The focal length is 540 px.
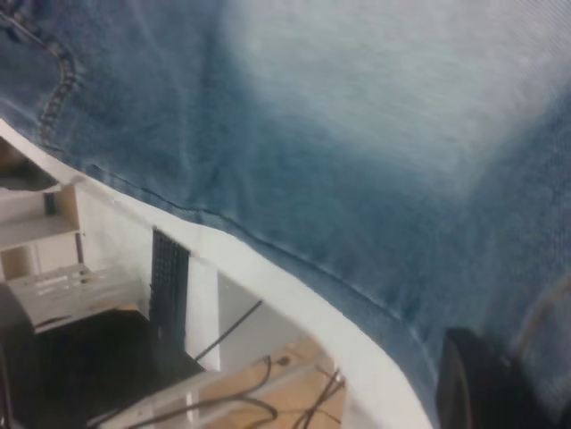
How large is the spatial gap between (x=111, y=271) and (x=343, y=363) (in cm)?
119.2

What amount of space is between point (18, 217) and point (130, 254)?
2003 mm

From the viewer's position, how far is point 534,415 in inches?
3.50

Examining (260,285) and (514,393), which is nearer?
(514,393)

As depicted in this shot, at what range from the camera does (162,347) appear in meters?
1.193

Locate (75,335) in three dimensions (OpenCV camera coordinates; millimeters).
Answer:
(-453, 256, 1206)

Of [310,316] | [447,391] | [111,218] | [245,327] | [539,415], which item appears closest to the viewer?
[539,415]

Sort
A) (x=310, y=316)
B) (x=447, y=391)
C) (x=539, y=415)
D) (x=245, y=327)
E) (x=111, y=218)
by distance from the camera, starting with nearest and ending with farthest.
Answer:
(x=539, y=415), (x=447, y=391), (x=310, y=316), (x=245, y=327), (x=111, y=218)

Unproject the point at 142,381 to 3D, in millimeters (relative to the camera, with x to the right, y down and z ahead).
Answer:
(-278, 324, 1097)

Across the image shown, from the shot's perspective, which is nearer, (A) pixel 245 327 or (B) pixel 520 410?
(B) pixel 520 410

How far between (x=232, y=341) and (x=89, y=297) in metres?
0.402

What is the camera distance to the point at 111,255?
149.2 cm

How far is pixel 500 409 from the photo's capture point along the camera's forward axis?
8.9 cm

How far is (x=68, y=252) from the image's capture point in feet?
9.697

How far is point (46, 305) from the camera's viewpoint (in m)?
1.262

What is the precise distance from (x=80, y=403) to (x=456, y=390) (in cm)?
105.7

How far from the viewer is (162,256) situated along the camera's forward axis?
3.954 feet

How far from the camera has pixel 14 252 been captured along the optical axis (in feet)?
9.310

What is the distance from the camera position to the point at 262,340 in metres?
1.183

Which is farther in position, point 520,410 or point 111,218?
point 111,218

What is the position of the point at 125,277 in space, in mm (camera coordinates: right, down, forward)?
(-390, 145, 1366)

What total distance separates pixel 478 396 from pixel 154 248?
1184mm

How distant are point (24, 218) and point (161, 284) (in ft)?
7.179
